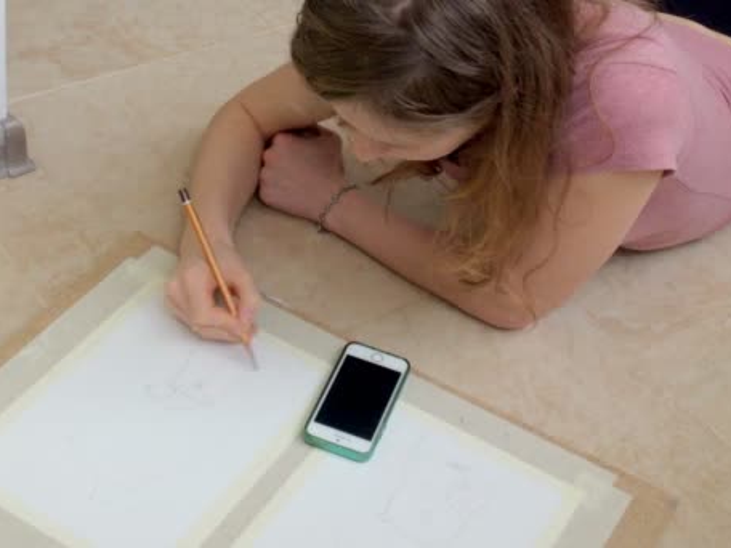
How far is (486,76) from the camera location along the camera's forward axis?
76 centimetres

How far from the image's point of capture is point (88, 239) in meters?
0.97

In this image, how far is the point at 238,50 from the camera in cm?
122

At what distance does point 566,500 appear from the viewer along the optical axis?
2.72 feet

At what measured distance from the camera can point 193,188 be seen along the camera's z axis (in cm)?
101

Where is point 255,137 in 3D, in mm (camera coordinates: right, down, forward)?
(-107, -133, 1052)

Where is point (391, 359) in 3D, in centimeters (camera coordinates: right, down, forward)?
(2, 7, 90)

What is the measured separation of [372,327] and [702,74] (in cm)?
40

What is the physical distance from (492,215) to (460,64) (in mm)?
182

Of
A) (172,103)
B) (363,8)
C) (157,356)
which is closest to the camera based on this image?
(363,8)

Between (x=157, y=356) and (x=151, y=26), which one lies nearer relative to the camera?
(x=157, y=356)

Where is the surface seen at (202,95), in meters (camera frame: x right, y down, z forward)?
(-0.17, -0.19, 1.15)

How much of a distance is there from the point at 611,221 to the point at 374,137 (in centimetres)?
22

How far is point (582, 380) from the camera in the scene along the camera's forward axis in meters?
0.94

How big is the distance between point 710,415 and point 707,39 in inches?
15.5

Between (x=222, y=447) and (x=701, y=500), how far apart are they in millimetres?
380

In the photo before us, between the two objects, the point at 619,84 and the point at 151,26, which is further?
the point at 151,26

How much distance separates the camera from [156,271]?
940mm

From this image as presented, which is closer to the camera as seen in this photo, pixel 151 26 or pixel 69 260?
pixel 69 260

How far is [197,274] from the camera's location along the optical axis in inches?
34.7

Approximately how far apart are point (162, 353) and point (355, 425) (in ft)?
0.55

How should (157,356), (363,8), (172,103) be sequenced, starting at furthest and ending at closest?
1. (172,103)
2. (157,356)
3. (363,8)

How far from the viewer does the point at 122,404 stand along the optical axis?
2.74ft
